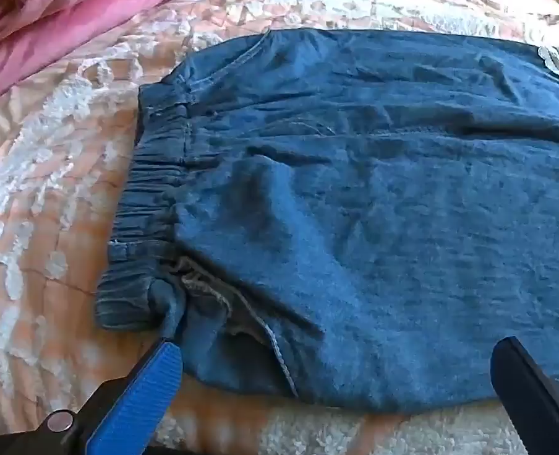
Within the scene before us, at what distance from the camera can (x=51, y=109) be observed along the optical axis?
32.9cm

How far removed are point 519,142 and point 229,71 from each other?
0.789 feet

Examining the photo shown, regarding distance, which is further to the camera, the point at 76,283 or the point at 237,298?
the point at 76,283

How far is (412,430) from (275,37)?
32.4 centimetres

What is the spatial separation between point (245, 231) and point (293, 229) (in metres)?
0.023

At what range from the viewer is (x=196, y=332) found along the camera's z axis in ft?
0.526

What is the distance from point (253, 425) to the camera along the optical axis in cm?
16.3

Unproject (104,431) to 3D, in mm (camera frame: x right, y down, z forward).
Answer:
(-38, 41, 66)

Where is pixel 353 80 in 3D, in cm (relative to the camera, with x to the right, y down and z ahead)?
(5.9, -12.3, 29.9)

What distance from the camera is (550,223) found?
7.78 inches

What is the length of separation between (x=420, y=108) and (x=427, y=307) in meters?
0.156

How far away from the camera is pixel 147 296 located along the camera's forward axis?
6.65 inches

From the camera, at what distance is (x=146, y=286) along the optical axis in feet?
0.563

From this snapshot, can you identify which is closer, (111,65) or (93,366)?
(93,366)

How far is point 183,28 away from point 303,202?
1.067 feet

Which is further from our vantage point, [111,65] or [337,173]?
[111,65]

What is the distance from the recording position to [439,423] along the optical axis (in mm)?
153

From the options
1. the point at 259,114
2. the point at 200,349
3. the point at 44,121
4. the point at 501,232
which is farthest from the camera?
the point at 44,121

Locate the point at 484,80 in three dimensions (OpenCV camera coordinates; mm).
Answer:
(195, -147, 316)

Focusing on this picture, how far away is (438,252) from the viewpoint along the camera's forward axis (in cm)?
19.2

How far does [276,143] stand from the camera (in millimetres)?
229

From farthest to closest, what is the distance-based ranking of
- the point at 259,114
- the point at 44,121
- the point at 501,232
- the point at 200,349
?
the point at 44,121 > the point at 259,114 > the point at 501,232 > the point at 200,349

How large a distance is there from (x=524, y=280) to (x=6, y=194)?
0.367m
